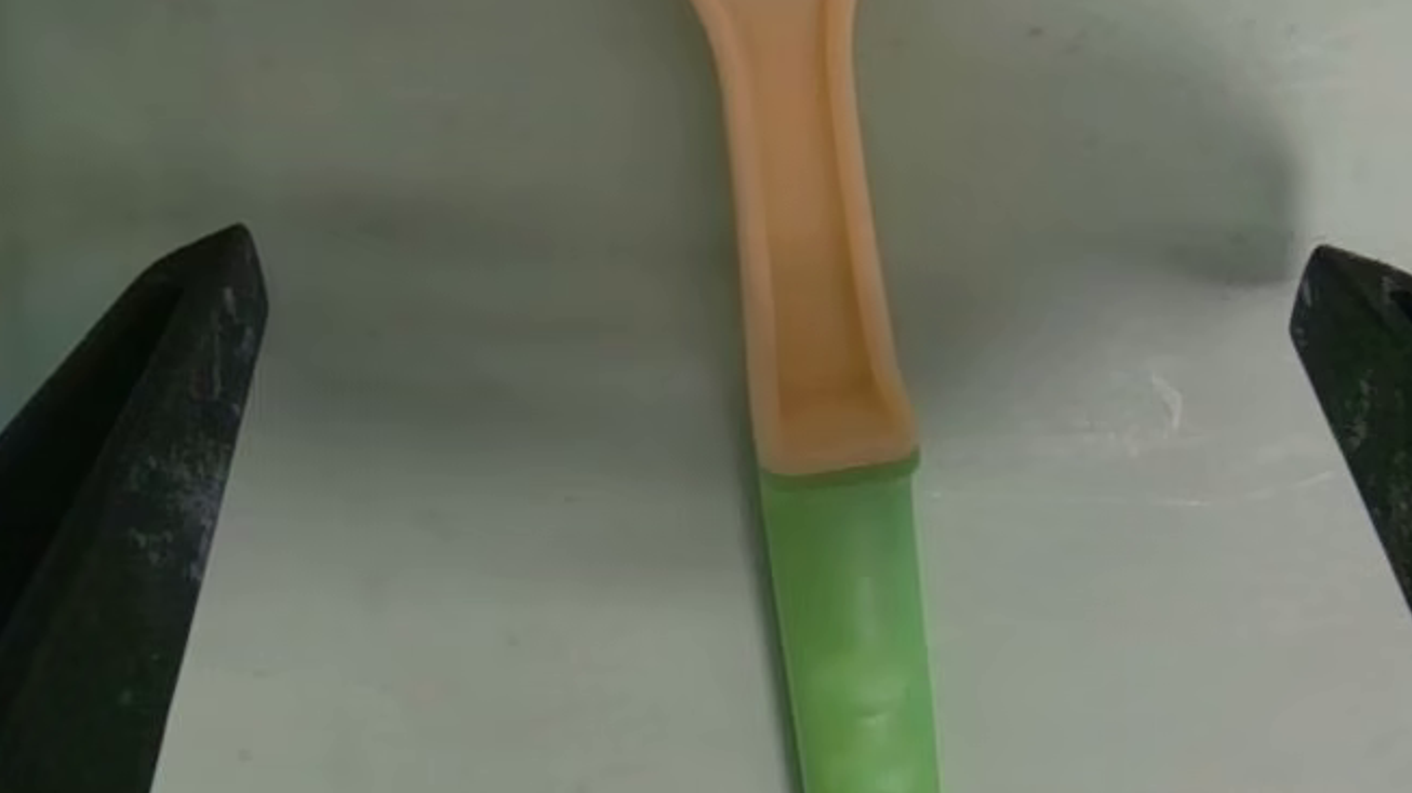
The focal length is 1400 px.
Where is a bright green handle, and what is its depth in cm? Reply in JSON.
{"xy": [835, 519], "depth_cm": 13.1}
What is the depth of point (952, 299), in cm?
13.3
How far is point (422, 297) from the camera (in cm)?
13.2
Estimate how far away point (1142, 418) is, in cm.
13.9
